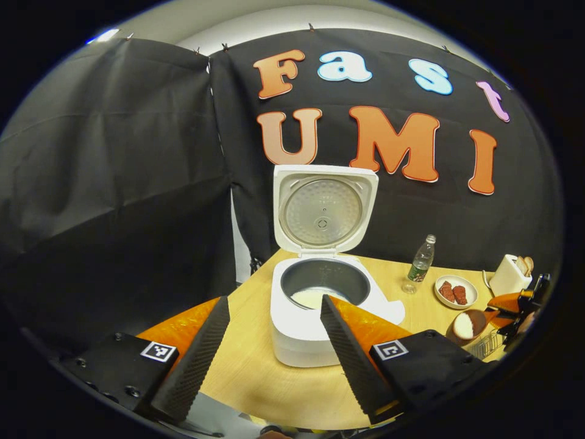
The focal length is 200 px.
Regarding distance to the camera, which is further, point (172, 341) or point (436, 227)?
point (436, 227)

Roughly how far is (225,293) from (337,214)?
1140 mm

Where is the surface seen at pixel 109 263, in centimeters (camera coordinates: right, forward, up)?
(-58.7, 40.6, -15.7)

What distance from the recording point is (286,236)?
1.623 feet

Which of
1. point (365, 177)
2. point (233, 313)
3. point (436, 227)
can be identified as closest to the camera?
point (365, 177)

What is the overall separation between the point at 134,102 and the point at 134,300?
877 mm

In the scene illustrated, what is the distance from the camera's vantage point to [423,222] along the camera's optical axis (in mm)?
663

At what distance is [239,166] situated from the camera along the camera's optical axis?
1.001 meters

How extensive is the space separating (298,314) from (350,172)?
0.324m

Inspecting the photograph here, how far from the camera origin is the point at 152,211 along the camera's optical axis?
1.890 ft

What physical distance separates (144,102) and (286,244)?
81.4 centimetres

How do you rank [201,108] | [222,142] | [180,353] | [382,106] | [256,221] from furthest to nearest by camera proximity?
1. [256,221]
2. [222,142]
3. [201,108]
4. [382,106]
5. [180,353]

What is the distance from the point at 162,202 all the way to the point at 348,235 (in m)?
0.660

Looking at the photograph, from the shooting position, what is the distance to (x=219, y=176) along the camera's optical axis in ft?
3.165

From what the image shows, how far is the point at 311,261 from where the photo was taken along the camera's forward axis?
0.499m

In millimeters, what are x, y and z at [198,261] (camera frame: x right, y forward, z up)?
(-484, 908, -250)

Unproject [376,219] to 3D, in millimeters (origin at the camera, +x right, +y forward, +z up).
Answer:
(344, 742, 4)

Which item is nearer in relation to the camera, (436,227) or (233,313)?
(233,313)

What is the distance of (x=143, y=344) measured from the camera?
0.168ft

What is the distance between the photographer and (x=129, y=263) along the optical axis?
1.608 ft

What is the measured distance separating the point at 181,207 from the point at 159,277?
0.355 m

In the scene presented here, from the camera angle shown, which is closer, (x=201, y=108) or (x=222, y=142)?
(x=201, y=108)

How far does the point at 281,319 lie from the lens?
0.264 metres
